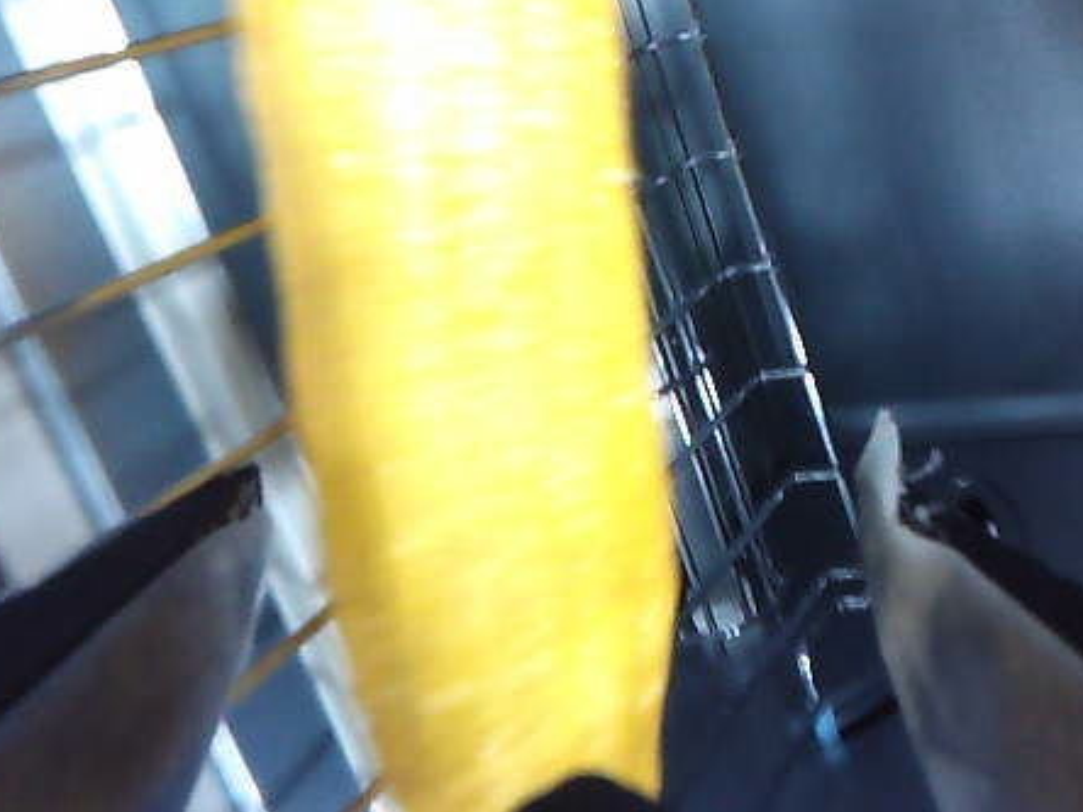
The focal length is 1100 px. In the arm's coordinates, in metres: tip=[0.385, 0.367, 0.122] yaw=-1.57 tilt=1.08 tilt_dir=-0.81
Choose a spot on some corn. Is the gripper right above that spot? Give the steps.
Corn: pixel (457, 362)
Going straight down, the gripper lands at: (569, 494)
Error right in the picture ≈ -0.024 m
Error up in the picture ≈ 0.012 m
Picture right, in the arm's axes = (cos(yaw), sin(yaw)) = (cos(-1.57), sin(-1.57)) = (0.001, -1.000)
Picture up, in the arm's axes = (-sin(yaw), cos(yaw)) = (1.000, 0.001)
Move = error right × picture right + error up × picture up = -0.024 × (0.001, -1.000) + 0.012 × (1.000, 0.001) = (0.012, 0.024) m
Goal = tip + move = (0.385, 0.367) + (0.012, 0.024) = (0.397, 0.391) m
Length of the move = √(0.012² + 0.024²) = 0.027 m
Lined up (within 0.02 m)? 0.027 ≥ 0.02, so no
